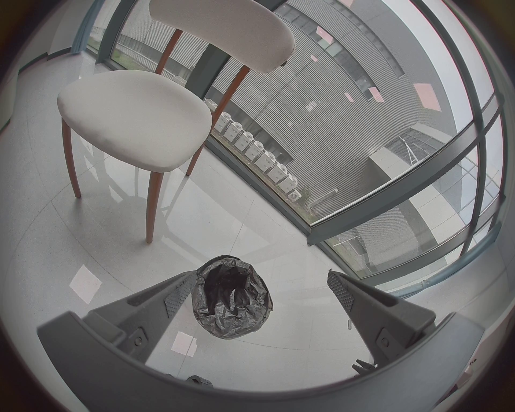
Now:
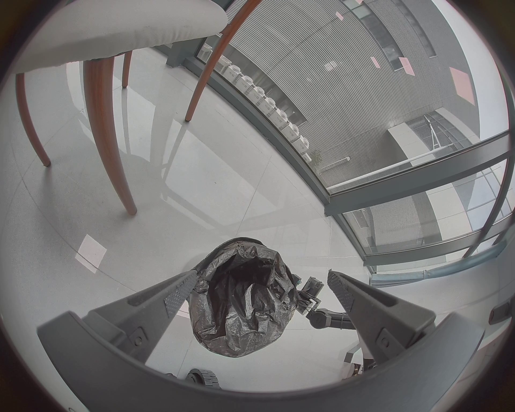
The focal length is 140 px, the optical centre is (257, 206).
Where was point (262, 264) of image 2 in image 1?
[240, 272]
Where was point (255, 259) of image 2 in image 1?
[235, 269]
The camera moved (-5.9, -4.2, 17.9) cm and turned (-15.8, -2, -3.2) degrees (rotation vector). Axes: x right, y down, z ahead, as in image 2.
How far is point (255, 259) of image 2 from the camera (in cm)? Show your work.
Same point in image 1: (235, 269)
Lens distortion: small
Corrected for the turn = (235, 269) rotated by (15.8, 2, 3.2) degrees = (239, 226)
Shift in y = 226 − 259 = -33 px
Pixels from centre = 226 − 206 = 20 px
Depth = (focal length × move down − pixels from centre × move ahead) / shift = (140 × (-4.2) − 20 × 17.9) / (-33) = (-588 − 358) / (-33) = -946 / (-33) = 28.7 cm
